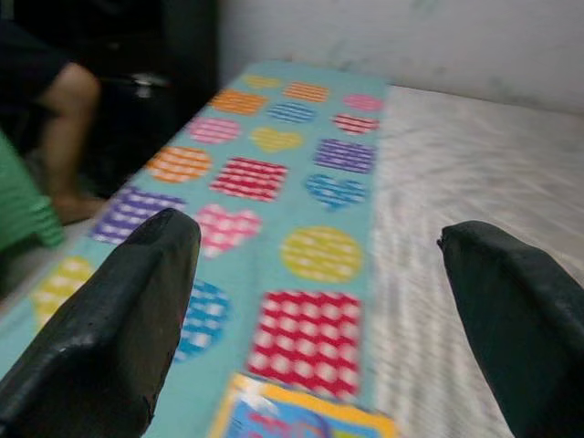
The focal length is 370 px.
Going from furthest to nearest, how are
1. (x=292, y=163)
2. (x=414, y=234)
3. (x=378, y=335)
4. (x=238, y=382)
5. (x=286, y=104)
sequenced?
(x=286, y=104)
(x=292, y=163)
(x=414, y=234)
(x=378, y=335)
(x=238, y=382)

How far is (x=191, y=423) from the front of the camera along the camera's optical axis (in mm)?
381

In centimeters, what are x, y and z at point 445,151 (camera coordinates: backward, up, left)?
(-94.0, 16.1, -38.5)

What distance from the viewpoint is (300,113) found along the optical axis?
40.38 inches

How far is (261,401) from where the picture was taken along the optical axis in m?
0.403

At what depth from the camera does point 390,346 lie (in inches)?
18.99

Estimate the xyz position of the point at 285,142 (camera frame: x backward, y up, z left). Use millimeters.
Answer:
(-894, 173, 17)

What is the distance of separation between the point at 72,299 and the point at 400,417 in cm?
43.7

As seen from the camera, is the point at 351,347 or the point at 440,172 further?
the point at 440,172

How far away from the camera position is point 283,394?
414mm

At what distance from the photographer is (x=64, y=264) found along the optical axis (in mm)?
544

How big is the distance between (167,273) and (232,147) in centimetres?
80.5

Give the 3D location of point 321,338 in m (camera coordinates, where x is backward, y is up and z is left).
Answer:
(-0.480, -0.158, -0.038)

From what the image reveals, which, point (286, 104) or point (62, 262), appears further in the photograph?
point (286, 104)

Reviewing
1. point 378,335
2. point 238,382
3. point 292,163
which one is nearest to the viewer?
point 238,382

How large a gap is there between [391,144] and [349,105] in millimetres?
235

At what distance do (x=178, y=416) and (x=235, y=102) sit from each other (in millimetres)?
835

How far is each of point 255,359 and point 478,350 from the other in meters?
0.399

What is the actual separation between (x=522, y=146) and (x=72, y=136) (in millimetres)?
1198

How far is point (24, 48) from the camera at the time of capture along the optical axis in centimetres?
86.2

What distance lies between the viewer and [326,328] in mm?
493

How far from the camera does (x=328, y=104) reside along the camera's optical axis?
1095 millimetres

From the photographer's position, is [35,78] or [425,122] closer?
[35,78]
